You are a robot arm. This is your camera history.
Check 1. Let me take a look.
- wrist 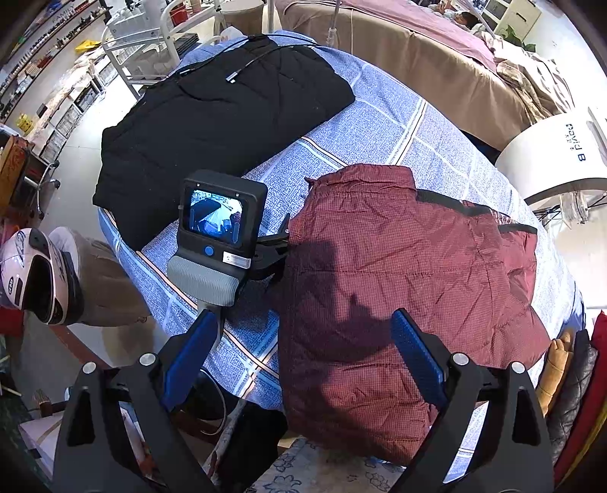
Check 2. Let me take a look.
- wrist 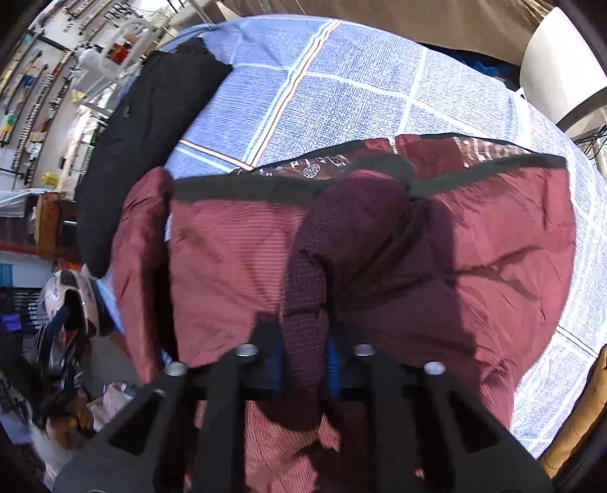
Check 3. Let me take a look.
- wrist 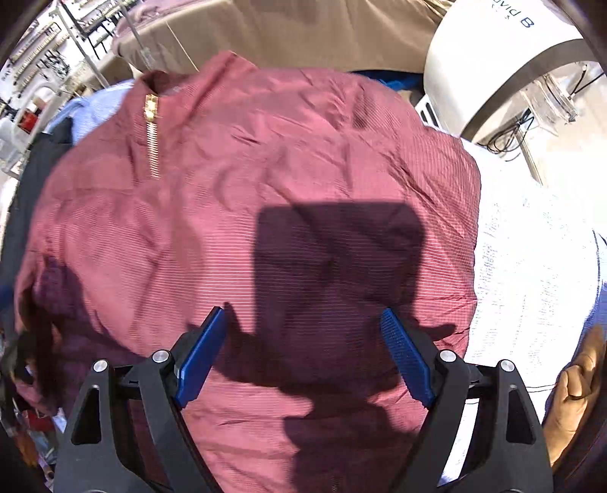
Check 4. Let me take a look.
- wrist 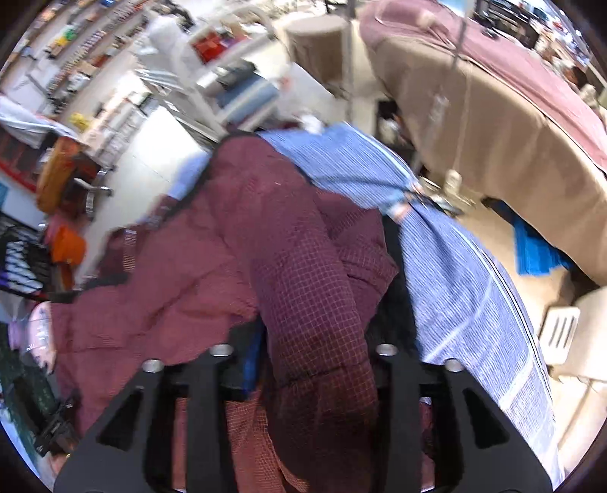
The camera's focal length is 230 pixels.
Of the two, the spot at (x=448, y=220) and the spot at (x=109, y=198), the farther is the spot at (x=109, y=198).
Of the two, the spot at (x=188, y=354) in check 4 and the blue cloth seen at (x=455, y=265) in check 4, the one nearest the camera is the spot at (x=188, y=354) in check 4.
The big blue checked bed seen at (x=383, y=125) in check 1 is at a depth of 38.0 cm.
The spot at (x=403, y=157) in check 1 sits 37.0 cm from the camera.
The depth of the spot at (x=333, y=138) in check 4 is 31.5 cm.
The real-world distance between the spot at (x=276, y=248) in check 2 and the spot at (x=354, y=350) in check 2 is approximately 6.0 cm.
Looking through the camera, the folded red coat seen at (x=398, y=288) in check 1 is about 18.9 cm away.
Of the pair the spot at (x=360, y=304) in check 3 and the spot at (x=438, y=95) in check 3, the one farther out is the spot at (x=438, y=95) in check 3.
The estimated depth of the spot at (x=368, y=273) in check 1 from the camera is 19.7 cm.
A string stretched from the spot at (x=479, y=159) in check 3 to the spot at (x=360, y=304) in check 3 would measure 22.9 cm.
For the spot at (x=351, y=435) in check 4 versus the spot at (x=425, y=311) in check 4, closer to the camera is the spot at (x=351, y=435) in check 4.
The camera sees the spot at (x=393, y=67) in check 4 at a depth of 52.9 cm.
